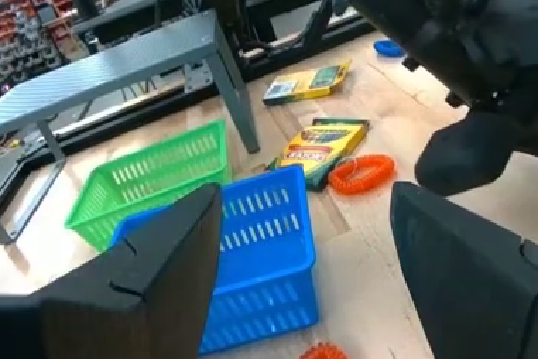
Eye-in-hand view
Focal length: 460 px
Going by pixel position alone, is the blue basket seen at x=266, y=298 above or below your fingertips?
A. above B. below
B

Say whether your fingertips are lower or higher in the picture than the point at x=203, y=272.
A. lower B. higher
B

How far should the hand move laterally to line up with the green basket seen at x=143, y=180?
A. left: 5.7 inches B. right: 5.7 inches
A

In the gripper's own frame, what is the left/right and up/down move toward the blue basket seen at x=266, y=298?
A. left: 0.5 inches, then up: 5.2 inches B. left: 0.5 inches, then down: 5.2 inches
B

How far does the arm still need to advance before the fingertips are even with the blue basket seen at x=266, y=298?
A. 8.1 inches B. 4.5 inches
B

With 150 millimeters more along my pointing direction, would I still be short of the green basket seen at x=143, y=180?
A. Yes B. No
A

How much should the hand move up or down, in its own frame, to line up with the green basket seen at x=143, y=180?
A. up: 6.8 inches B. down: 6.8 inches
B

